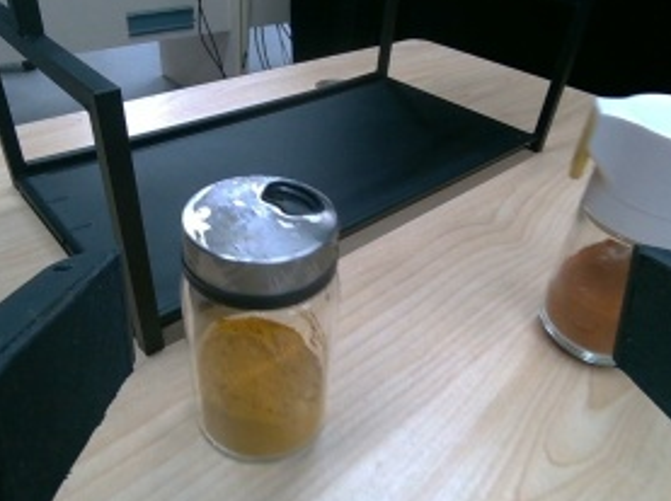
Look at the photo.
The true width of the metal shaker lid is 0.053 m.
